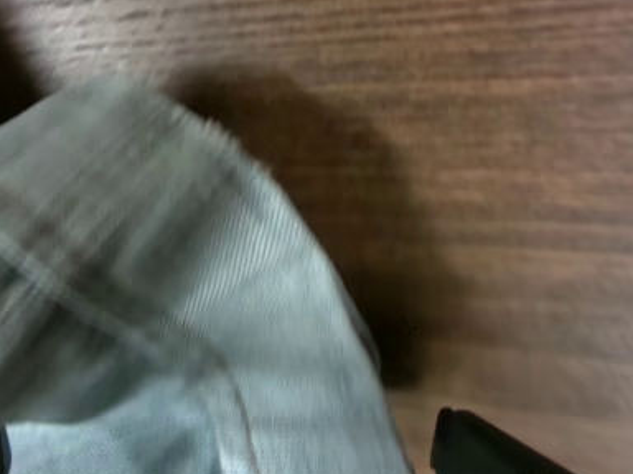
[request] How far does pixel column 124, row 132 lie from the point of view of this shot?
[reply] Approximately 9 centimetres.
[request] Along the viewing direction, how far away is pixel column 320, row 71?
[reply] Pixel column 320, row 71 sits about 9 centimetres away.
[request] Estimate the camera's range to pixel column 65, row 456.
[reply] About 10 centimetres from the camera.
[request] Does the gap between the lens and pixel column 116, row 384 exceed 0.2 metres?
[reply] no
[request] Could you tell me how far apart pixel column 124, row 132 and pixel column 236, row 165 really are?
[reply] roughly 2 centimetres
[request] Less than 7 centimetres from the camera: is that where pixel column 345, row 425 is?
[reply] no
